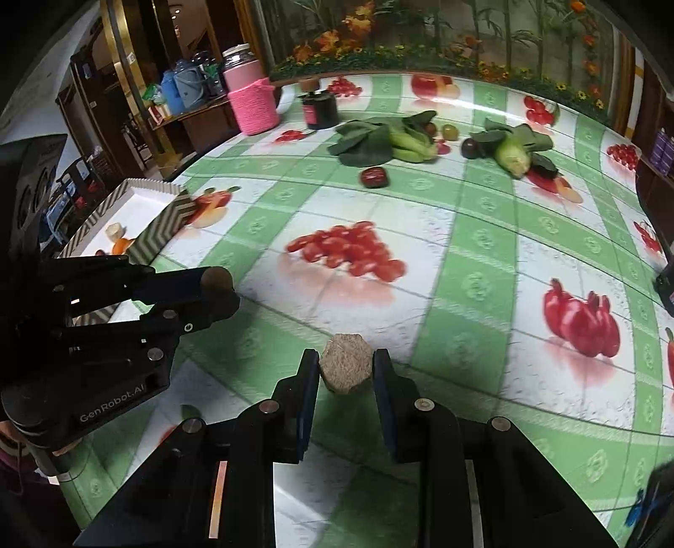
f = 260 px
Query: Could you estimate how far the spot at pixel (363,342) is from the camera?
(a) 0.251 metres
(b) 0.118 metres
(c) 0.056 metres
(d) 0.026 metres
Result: (b)
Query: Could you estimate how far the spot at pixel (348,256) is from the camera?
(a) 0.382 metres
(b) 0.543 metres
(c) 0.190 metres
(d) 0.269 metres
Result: (c)
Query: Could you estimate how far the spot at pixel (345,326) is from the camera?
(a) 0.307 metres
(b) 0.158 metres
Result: (b)
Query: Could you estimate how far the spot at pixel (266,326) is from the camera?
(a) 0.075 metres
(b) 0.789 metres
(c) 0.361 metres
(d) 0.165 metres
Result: (d)
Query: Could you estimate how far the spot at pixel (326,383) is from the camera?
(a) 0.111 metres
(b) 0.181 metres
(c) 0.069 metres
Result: (a)
